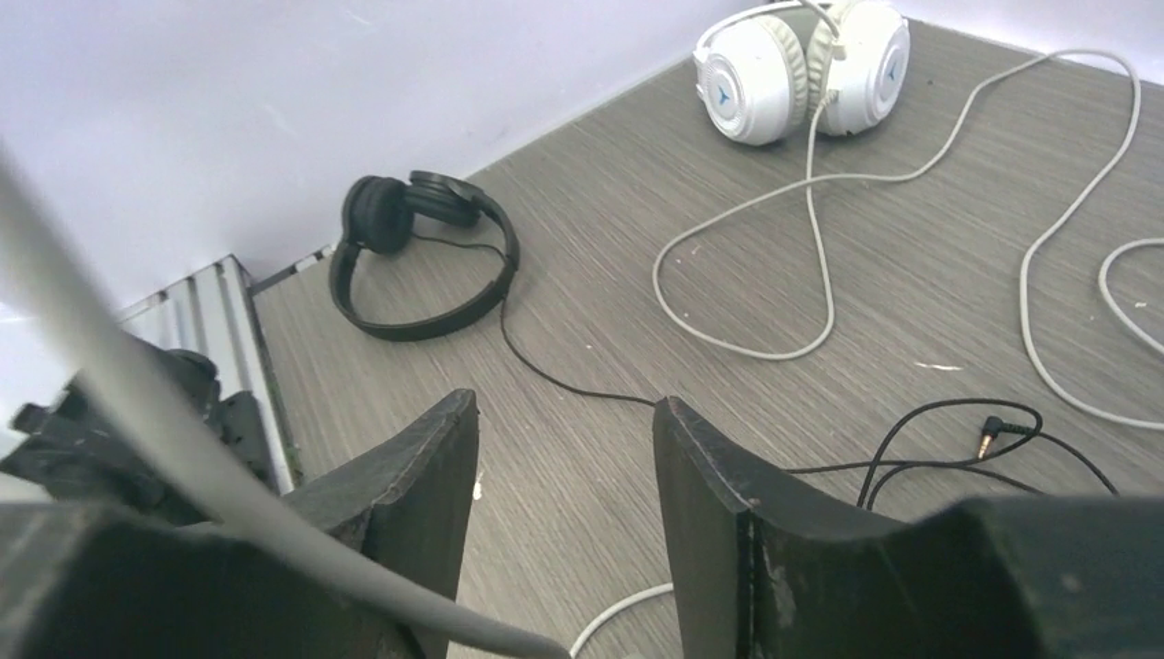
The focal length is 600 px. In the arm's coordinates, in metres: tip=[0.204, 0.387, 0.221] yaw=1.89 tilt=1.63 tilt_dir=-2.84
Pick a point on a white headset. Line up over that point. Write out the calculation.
White headset: pixel (785, 61)
Spot straight below the gripper: (657, 649)
Gap right in the picture ≈ 0.151 m
Gap up in the picture ≈ 0.377 m
Picture right, in the arm's axes = (cos(yaw), sin(yaw)) = (cos(1.89), sin(1.89)) = (-0.314, 0.949)
Picture up, in the arm's axes = (-sin(yaw), cos(yaw)) = (-0.949, -0.314)
Move = gap right · picture right + gap up · picture up = 0.151 · (-0.314, 0.949) + 0.377 · (-0.949, -0.314) = (-0.405, 0.025) m
Target = tip + move = (0.204, 0.387) + (-0.405, 0.025) = (-0.201, 0.412) m
Length of the move = √((-0.405)² + 0.025²) = 0.406 m
Lined up to begin with (within 0.02 m)? 0.406 ≥ 0.02, so no
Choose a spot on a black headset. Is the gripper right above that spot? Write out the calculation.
Black headset: pixel (386, 202)
Spot straight below the gripper: (657, 649)
Gap right in the picture ≈ -0.191 m
Gap up in the picture ≈ 0.350 m
Picture right, in the arm's axes = (cos(yaw), sin(yaw)) = (cos(1.89), sin(1.89)) = (-0.314, 0.949)
Picture up, in the arm's axes = (-sin(yaw), cos(yaw)) = (-0.949, -0.314)
Move = gap right · picture right + gap up · picture up = -0.191 · (-0.314, 0.949) + 0.350 · (-0.949, -0.314) = (-0.272, -0.291) m
Target = tip + move = (0.204, 0.387) + (-0.272, -0.291) = (-0.068, 0.096) m
Length of the move = √((-0.272)² + (-0.291)²) = 0.398 m
Lined up (within 0.02 m)? 0.398 ≥ 0.02, so no
